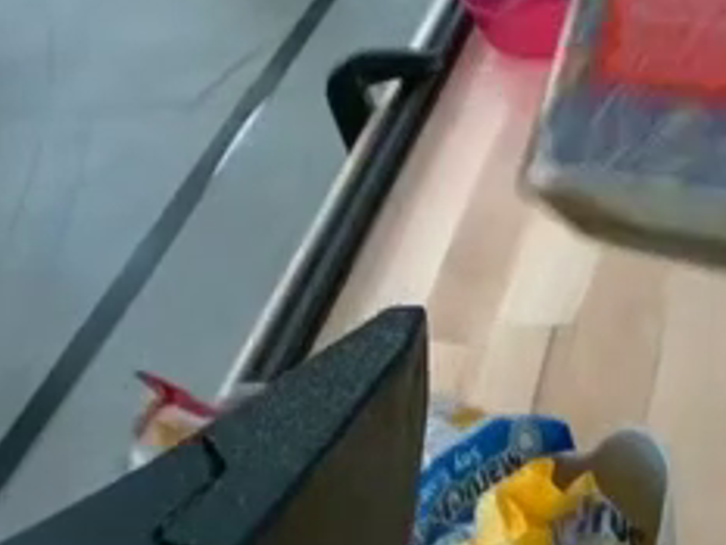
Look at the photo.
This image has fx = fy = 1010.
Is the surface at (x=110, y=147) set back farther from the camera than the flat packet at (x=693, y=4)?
yes
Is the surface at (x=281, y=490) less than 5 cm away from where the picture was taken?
no
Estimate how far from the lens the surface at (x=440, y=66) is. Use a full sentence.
From the viewpoint of this photo, the surface at (x=440, y=66) is 66.7 cm away.
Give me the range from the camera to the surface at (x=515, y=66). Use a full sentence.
The distance between the lens and the surface at (x=515, y=66) is 65.8 cm.
